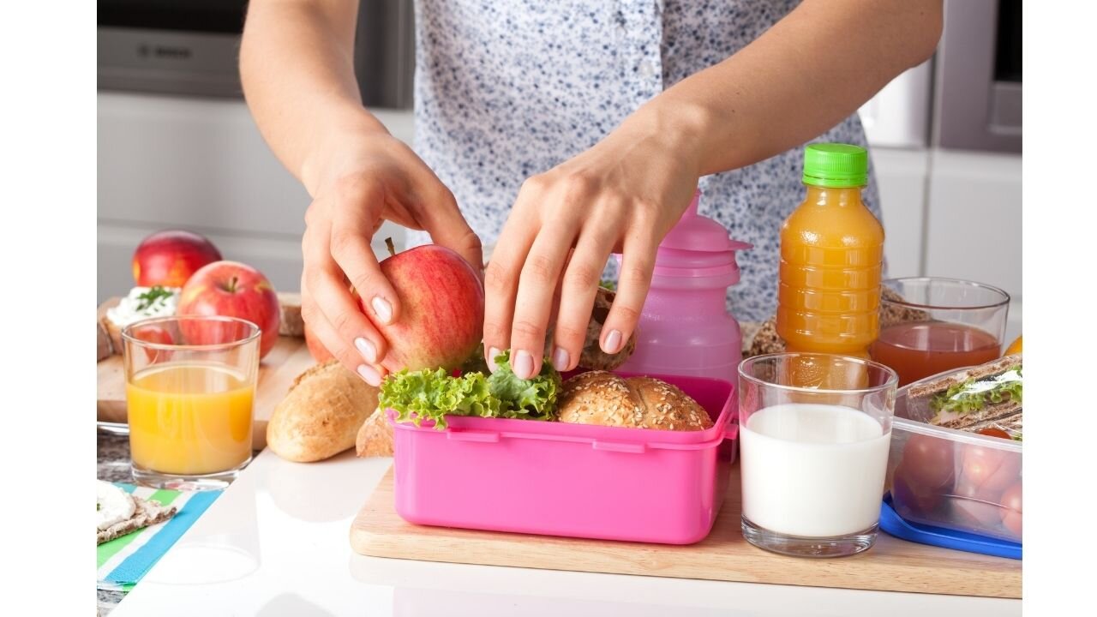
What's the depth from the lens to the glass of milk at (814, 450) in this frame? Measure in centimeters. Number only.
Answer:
93.7
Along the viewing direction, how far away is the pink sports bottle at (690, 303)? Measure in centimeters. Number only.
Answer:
107.0
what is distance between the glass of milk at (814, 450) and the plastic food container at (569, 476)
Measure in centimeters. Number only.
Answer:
12.8
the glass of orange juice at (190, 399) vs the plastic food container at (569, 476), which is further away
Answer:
glass of orange juice
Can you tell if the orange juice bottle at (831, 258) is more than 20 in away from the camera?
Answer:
Yes
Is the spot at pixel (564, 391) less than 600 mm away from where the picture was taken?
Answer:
No
